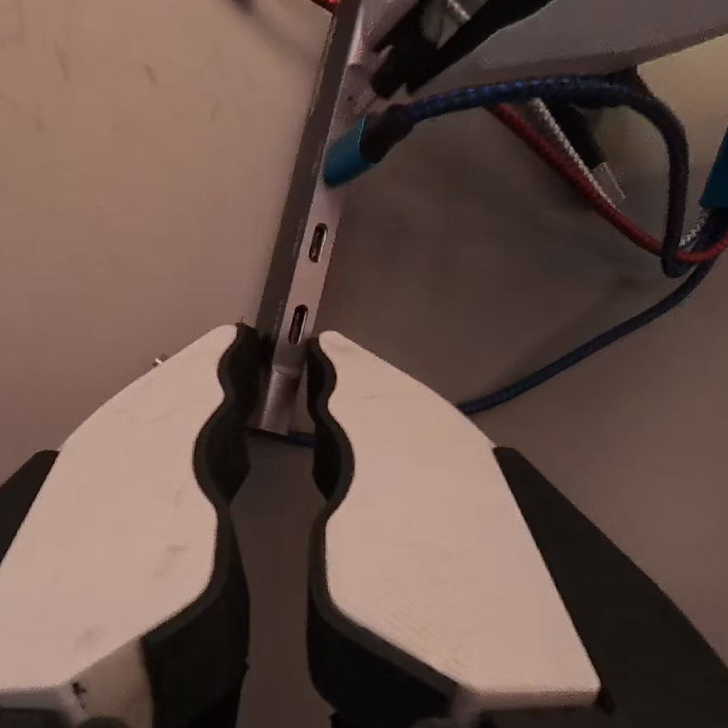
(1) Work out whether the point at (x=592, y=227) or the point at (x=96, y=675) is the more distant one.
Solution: point at (x=592, y=227)
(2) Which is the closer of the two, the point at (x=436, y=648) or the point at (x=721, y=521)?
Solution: point at (x=436, y=648)
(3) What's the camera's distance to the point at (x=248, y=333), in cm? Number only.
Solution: 12
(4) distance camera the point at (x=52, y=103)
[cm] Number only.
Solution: 15
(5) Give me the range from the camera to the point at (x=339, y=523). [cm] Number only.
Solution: 8
